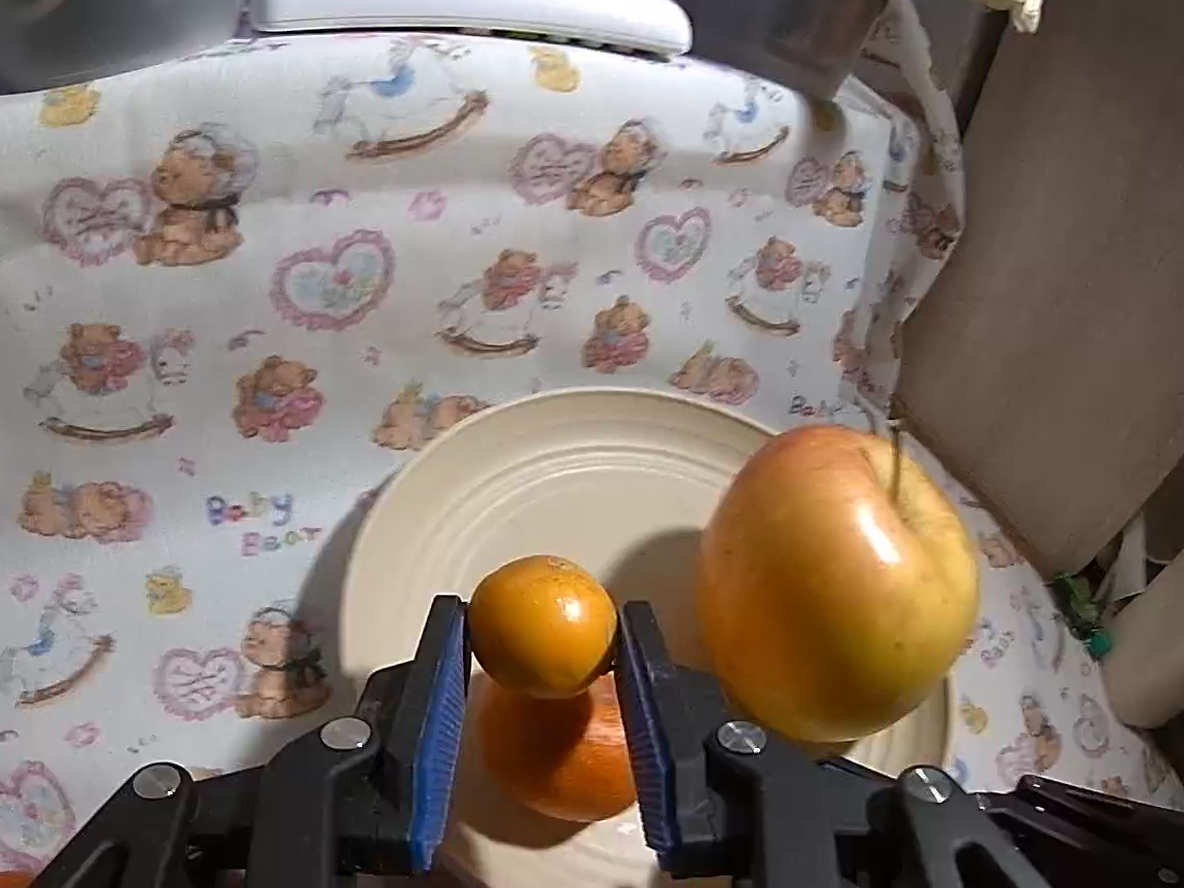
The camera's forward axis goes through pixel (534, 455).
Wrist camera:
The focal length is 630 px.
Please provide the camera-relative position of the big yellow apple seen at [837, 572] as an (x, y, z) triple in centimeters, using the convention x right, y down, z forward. (7.1, 2.8, 13.4)
